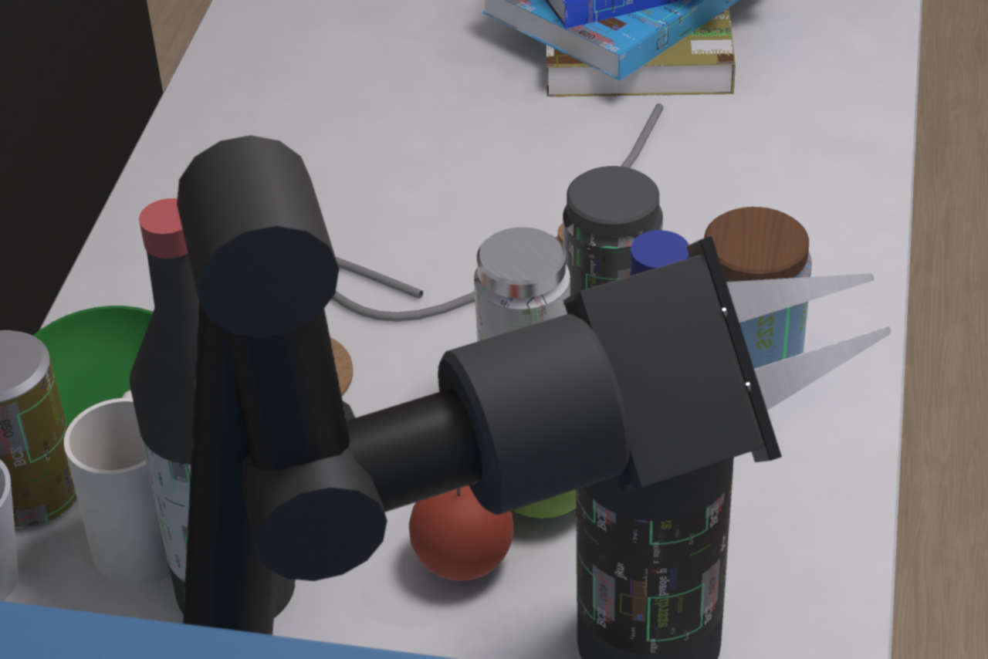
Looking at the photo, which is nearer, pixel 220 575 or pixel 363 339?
pixel 220 575

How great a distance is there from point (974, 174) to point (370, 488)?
222.0cm

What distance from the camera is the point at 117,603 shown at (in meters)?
1.251

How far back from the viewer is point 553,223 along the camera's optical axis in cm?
151.7

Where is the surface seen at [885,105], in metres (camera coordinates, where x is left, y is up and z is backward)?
(-0.318, 0.182, -1.615)

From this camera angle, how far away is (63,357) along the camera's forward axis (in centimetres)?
140.5

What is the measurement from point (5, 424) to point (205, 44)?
1.876 feet

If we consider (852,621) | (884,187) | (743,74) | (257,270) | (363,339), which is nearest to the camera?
(257,270)

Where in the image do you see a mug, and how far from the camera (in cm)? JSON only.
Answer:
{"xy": [116, 493], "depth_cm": 120.5}

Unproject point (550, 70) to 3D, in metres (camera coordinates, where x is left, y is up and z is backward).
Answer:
(-0.046, 0.212, -1.624)

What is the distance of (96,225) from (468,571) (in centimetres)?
48.1

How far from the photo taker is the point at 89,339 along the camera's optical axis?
1415 mm

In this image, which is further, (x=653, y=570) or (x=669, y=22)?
(x=669, y=22)

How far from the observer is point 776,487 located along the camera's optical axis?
4.284ft

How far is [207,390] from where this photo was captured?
2.651ft

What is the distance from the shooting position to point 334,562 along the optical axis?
821mm

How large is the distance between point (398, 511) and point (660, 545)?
0.259 meters

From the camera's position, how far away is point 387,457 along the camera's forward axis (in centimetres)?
81.7
